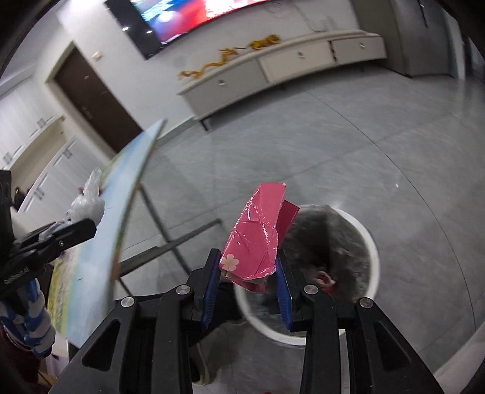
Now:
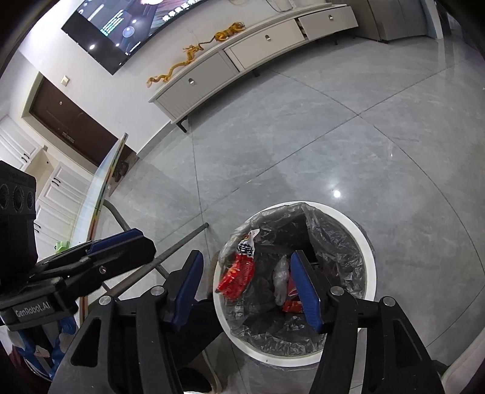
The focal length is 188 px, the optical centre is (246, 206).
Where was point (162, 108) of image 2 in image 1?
[188, 103]
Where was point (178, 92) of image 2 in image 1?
[207, 91]
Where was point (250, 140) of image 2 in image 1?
[271, 149]
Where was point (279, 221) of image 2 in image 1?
[303, 217]
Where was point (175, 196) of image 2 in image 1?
[189, 189]
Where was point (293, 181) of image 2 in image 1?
[308, 193]
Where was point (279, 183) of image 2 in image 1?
[295, 193]
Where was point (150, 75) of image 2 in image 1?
[182, 68]
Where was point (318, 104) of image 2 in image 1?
[338, 127]
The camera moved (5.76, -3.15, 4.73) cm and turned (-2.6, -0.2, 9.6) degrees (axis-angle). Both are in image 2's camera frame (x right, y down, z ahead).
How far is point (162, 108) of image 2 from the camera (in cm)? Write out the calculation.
Same point in image 1: (188, 103)
Lens distortion: too large to triangulate
Depth by eye ≈ 112.4 cm
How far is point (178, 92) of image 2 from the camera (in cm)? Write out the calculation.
Same point in image 1: (207, 91)
Lens distortion: too large to triangulate
Depth by eye ≈ 107.0 cm
